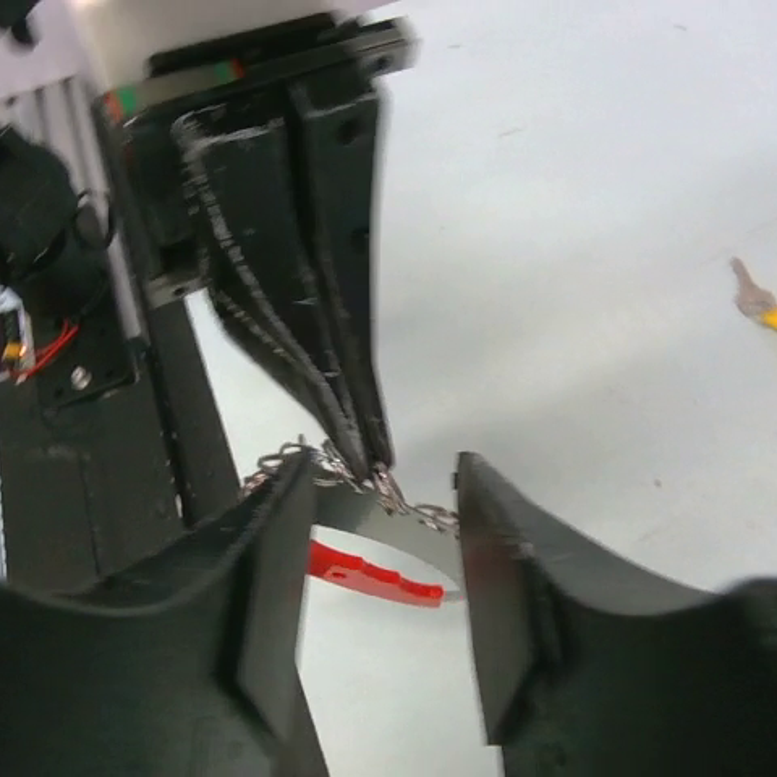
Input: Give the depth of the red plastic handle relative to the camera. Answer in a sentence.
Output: Its depth is about 25.5 cm.
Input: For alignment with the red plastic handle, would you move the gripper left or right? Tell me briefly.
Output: left
